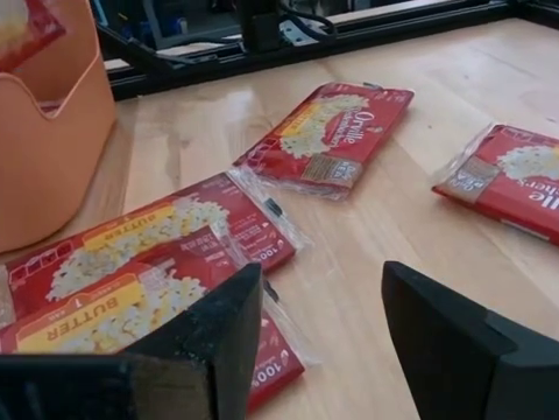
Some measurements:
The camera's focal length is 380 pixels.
Q: Compute the depth of the bags located at (x=143, y=252) in camera coordinates. Measure in mm.
A: 233 mm.
Q: how far the bags located at (x=143, y=252) from the spot at (x=11, y=76)
Measure in mm.
A: 127 mm.
Q: What's the camera's distance to the spot at (x=339, y=55), in mm?
A: 496 mm.
Q: Find the real distance, not the image one, between the spot at (x=516, y=218) and the spot at (x=266, y=268). Measure in mm.
A: 152 mm.
